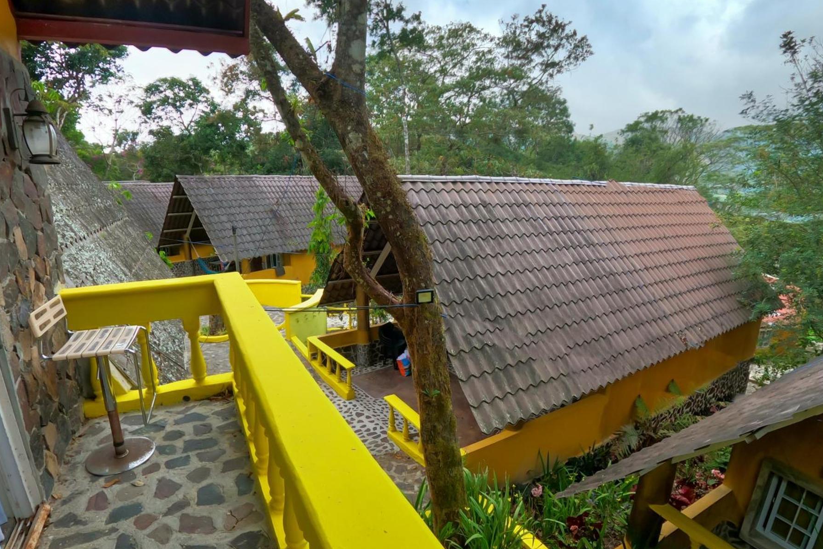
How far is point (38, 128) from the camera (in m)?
2.475
